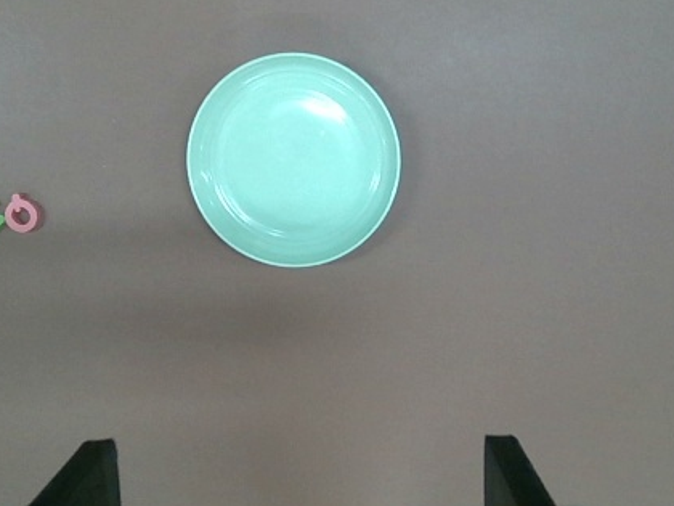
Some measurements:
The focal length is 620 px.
Operator: How far back from the lens is the mint plate at 292,163?
Robot: I'd estimate 594 mm.
Operator: what is distance of point 278,339 to the camera
Robot: It's about 633 mm away.
Operator: What is the distance between the camera and point 53,87?
Robot: It's 589 mm away.
Operator: what depth is point 602,191 at
Robot: Its depth is about 593 mm.
Operator: How far does point 50,267 sit from the mint plate at 292,163?
Robot: Straight line: 267 mm.
Operator: Taking depth into account, what's the distance between point 278,339 and point 610,4?
Robot: It comes to 451 mm.
Operator: what is distance of point 50,267 to the camera
Robot: Somewhere near 626 mm.
